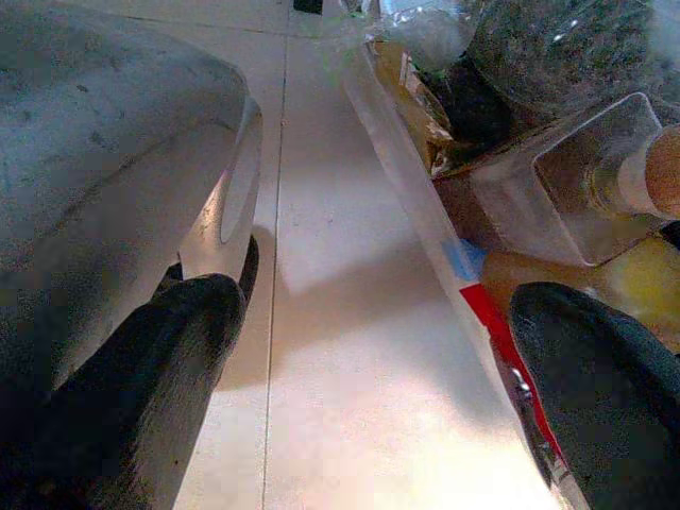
[INFO] camera-to-pale tiled floor at (351, 320) distance: 513 mm
[INFO] depth reading for the surface at (551, 304): 86 mm
[INFO] camera depth of the surface at (291, 275): 520 mm
[INFO] est. distance the surface at (397, 430) to the surface at (306, 308): 178 mm
[INFO] the surface at (455, 479) depth: 499 mm
[INFO] spatial distance the pale tiled floor at (351, 320) to the surface at (291, 275): 89 mm
[INFO] the surface at (397, 430) z distance from camera: 501 mm
[INFO] spatial distance the surface at (352, 363) to the surface at (455, 479): 180 mm
